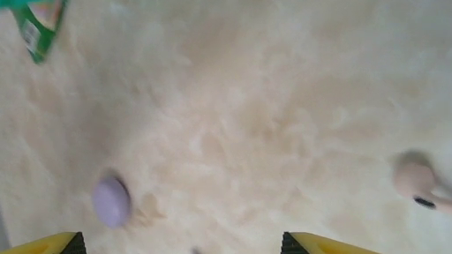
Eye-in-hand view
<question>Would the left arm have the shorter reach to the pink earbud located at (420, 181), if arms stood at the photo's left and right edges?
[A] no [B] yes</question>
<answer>[A]</answer>
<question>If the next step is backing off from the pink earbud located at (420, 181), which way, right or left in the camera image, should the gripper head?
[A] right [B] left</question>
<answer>[B]</answer>
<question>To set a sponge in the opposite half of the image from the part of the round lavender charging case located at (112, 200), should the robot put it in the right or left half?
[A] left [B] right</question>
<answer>[B]</answer>
